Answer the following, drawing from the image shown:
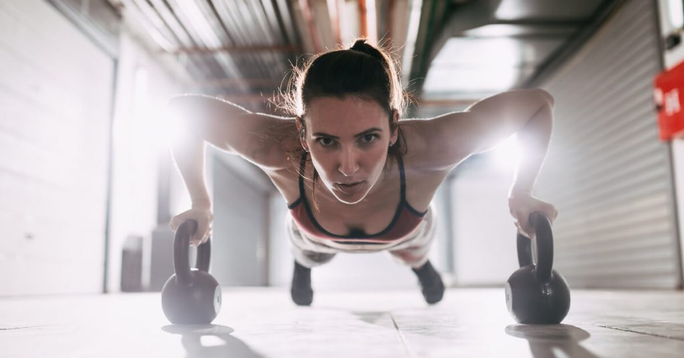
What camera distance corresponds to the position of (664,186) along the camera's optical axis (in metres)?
5.06

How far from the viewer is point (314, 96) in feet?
5.19

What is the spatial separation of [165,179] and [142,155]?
67 cm

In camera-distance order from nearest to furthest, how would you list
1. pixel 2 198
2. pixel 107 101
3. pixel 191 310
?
1. pixel 191 310
2. pixel 2 198
3. pixel 107 101

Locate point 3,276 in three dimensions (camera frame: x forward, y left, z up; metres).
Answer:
(4.27, 2.72, -0.78)

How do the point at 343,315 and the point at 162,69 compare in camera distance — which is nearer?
the point at 343,315

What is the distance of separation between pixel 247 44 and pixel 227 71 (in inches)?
42.8

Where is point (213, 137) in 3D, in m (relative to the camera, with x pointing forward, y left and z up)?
(1.98, 0.48, 0.16)

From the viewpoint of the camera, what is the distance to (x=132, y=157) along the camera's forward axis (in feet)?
21.7

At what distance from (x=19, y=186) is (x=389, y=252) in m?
3.40

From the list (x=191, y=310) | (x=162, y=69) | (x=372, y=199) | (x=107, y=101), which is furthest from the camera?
(x=162, y=69)

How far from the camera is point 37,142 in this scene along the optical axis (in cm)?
476

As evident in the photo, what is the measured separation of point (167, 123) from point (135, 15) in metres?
4.87

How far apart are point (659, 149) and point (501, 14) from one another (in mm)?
2037

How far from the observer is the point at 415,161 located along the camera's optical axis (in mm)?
1895

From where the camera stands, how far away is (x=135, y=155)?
6688mm

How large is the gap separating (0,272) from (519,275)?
418cm

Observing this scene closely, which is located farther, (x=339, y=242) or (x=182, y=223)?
(x=339, y=242)

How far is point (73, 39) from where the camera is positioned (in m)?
5.44

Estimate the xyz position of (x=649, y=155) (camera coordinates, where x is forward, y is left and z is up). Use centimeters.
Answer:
(530, -307, 23)

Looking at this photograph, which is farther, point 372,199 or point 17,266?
point 17,266

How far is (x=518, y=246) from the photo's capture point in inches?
73.4

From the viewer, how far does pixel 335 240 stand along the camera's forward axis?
2248mm
